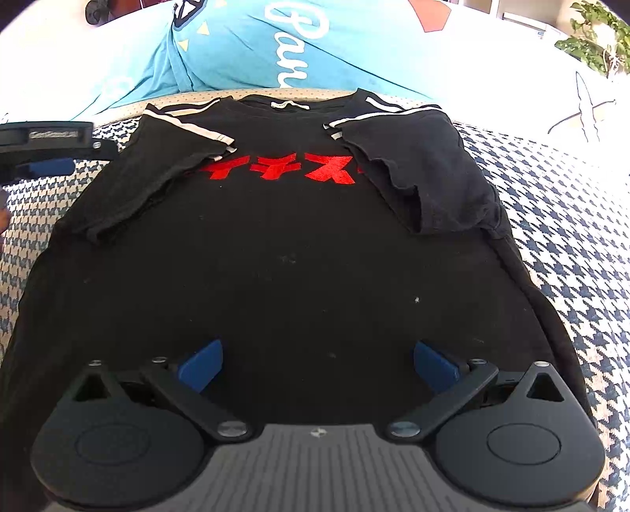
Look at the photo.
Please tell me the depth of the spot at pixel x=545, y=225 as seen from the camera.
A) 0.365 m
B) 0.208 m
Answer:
B
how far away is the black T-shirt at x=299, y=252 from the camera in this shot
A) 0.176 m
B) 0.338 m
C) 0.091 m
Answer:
A
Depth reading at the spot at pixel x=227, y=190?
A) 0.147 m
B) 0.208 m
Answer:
B
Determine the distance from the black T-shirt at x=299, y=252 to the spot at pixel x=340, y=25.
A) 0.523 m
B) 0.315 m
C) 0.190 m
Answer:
B
